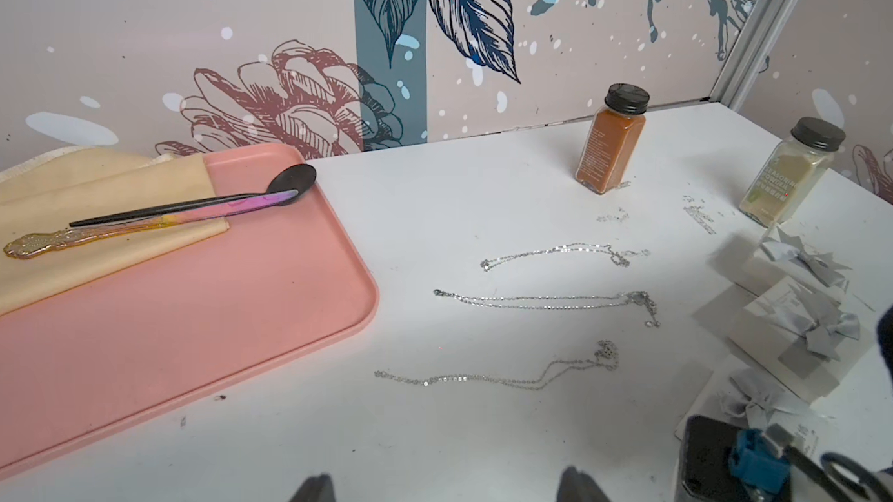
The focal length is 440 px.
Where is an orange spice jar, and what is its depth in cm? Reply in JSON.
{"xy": [617, 127], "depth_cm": 45.4}
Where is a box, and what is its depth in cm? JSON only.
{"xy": [810, 355], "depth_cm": 31.8}
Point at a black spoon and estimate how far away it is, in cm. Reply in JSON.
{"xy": [299, 178], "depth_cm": 43.5}
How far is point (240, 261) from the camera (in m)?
0.371
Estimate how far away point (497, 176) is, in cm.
50.9
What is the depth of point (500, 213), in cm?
46.0
